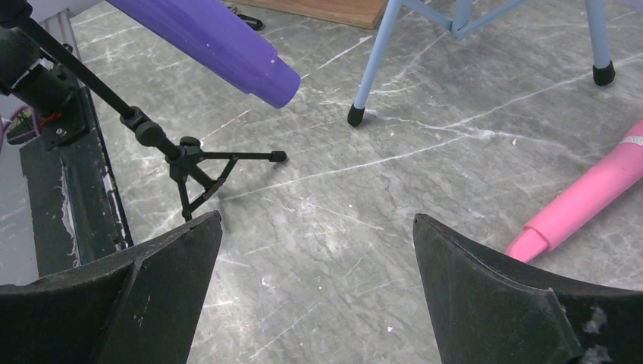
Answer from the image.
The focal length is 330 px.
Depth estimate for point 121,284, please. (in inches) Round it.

Roughly 3 inches.

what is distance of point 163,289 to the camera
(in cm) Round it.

Maybe 10 centimeters.

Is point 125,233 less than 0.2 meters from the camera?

no

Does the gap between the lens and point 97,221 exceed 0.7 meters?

no

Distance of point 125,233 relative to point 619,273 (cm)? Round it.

approx 54 centimeters

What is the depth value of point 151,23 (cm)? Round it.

It's about 17 centimeters away.

